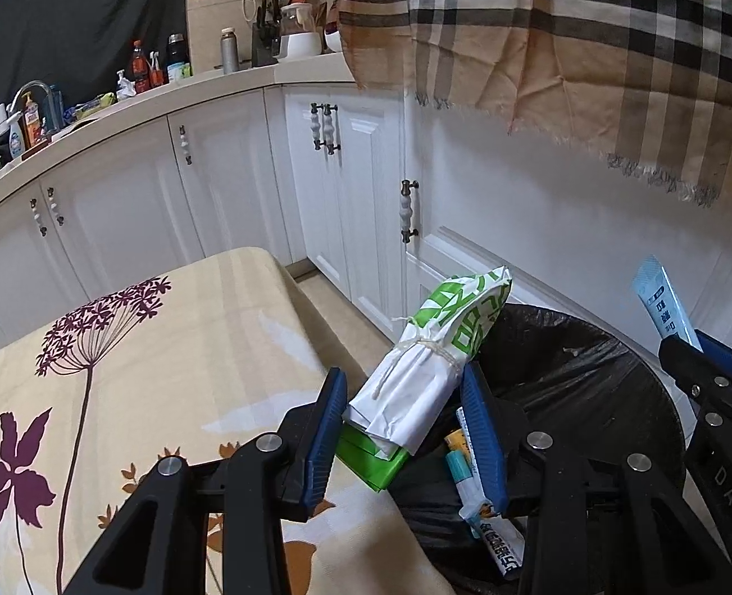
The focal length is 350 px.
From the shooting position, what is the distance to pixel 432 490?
258mm

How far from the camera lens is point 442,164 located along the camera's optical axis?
478mm

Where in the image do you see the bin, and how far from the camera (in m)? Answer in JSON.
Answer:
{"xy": [595, 363], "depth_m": 0.280}

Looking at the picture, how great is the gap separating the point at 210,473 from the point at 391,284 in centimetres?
71.1

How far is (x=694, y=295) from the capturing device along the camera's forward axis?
8.84 inches

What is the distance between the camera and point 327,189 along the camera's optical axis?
2.814 feet

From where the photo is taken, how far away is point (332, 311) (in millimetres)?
1123

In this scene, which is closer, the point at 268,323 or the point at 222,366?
the point at 222,366

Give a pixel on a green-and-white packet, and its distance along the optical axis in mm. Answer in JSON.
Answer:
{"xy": [432, 363], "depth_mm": 109}

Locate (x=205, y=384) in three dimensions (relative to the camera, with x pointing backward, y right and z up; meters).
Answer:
(-0.190, -0.098, -0.052)

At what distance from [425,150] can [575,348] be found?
1.192 feet

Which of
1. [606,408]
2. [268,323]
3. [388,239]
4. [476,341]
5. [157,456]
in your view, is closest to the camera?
[476,341]

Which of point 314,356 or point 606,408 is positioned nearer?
point 314,356

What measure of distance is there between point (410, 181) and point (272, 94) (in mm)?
619

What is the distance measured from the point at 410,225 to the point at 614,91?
0.42 m

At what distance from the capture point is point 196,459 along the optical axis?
15.1 centimetres

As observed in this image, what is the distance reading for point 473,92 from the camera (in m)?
0.30

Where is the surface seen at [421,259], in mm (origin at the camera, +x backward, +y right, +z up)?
(-631, 103, 71)

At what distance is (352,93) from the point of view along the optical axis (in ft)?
1.94

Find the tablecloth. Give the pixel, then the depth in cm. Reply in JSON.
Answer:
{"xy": [117, 363], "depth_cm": 20.6}
